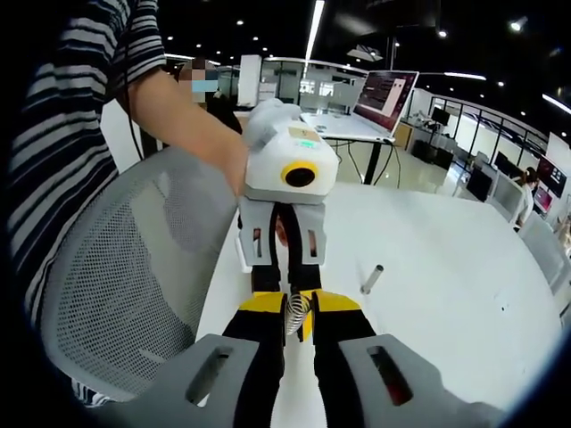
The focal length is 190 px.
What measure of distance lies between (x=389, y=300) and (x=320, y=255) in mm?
172

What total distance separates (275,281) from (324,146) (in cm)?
11.0

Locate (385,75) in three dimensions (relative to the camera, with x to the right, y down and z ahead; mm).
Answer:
(348, -506, 502)

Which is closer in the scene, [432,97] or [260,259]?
[260,259]

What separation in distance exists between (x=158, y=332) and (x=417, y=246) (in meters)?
0.476

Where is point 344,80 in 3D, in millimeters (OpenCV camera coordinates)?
(1476, -3665, 4230)

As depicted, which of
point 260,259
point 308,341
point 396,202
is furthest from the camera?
point 396,202

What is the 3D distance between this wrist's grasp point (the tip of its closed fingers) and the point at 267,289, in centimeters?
2.8

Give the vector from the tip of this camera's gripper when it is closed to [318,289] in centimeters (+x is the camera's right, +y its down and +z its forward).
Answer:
(1.9, 0.5, 2.6)

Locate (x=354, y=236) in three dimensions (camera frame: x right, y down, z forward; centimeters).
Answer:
(12.2, 5.0, 35.5)

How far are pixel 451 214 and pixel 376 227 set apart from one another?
1.154ft

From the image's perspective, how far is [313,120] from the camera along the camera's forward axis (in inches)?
23.07

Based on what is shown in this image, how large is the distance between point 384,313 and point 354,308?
19.7cm

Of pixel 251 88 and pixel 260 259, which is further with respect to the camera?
pixel 251 88

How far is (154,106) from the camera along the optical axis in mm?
171

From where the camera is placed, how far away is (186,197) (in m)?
0.282

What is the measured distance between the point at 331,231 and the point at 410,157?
496.0 centimetres

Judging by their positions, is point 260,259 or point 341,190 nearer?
point 260,259

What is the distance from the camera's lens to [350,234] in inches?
14.13

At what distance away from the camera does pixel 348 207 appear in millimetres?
438

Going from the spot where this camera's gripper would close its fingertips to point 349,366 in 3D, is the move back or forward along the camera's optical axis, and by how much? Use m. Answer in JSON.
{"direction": "back", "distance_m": 0.083}

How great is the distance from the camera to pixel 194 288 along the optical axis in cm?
24.0

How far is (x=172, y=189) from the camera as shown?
255 mm

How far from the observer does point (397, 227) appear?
1.262ft

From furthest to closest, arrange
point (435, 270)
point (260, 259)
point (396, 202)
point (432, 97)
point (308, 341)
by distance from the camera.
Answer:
point (432, 97) → point (396, 202) → point (435, 270) → point (308, 341) → point (260, 259)

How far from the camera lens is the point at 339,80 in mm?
4249

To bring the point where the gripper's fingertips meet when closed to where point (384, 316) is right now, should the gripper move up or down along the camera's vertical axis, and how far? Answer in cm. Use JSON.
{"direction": "down", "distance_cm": 8.8}
